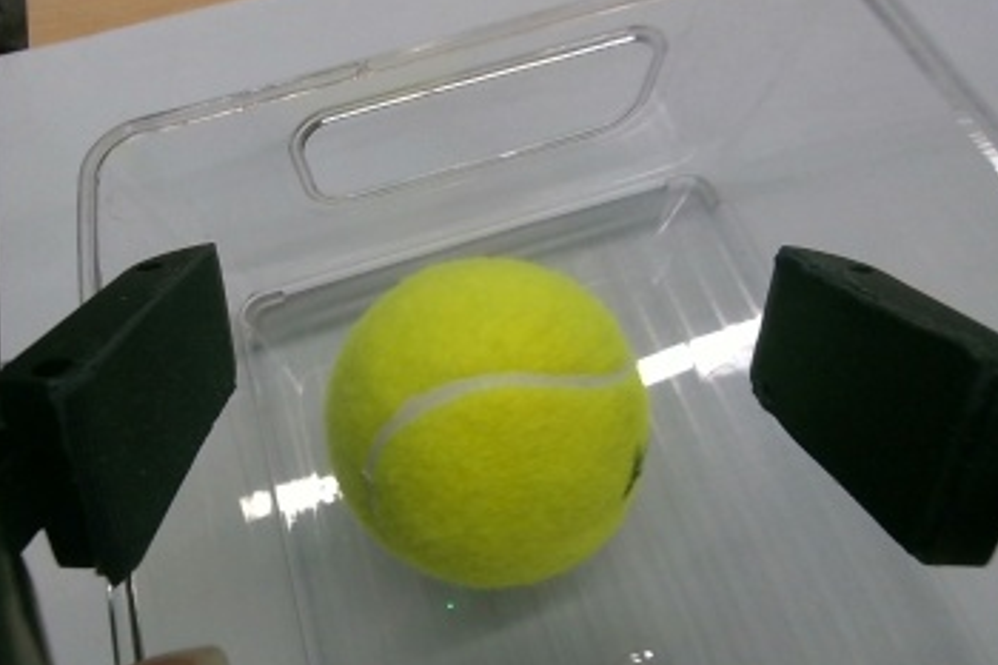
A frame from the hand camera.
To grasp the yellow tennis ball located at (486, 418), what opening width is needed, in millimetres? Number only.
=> 58
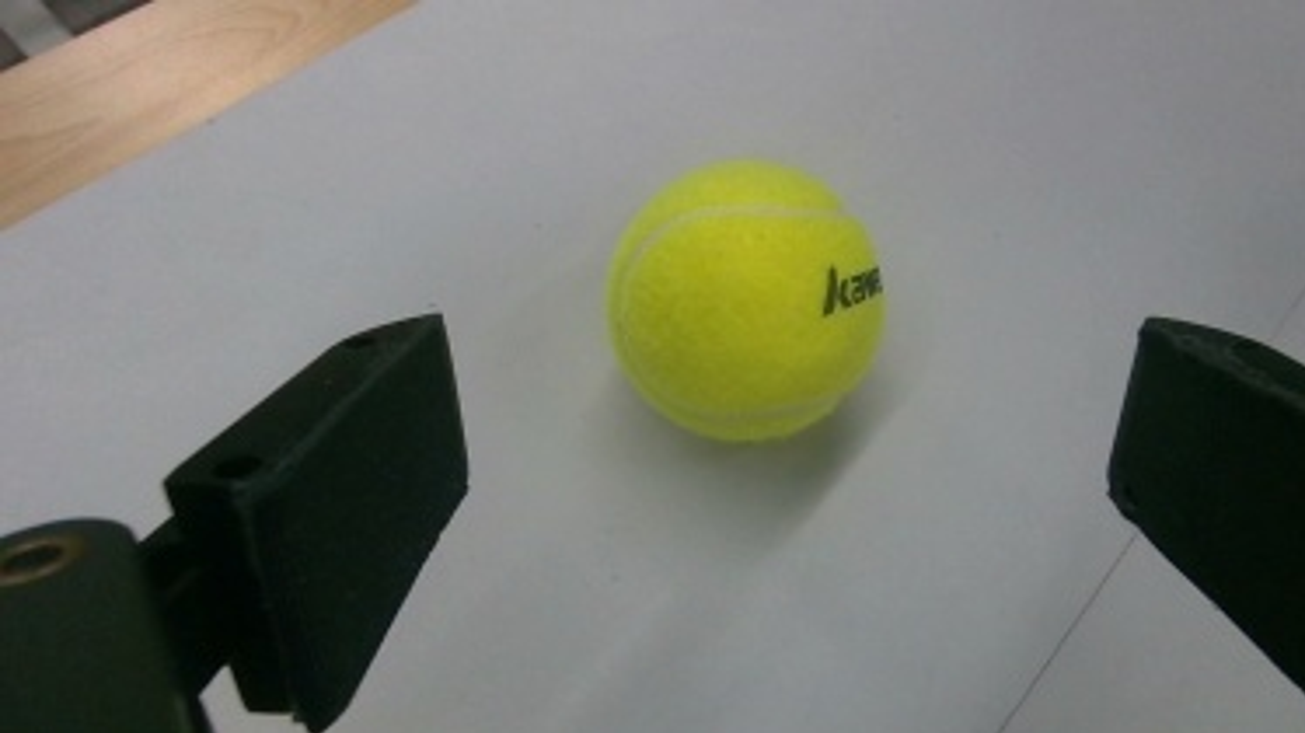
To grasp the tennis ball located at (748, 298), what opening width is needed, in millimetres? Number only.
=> 61
